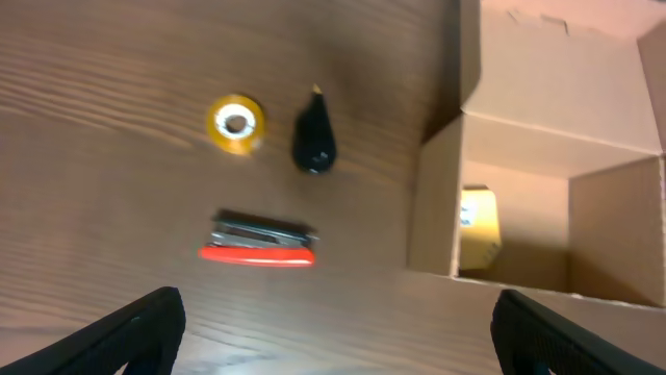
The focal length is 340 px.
[INFO] depth at the red stapler near column 258, row 245: 315 mm.
[INFO] depth at the spot at column 164, row 75: 349 mm.
[INFO] depth at the yellow tape roll near column 234, row 123: 347 mm.
[INFO] depth at the box near column 435, row 203: 305 mm.
[INFO] depth at the spot at column 405, row 113: 379 mm.
[INFO] depth at the spot at column 567, row 43: 321 mm.
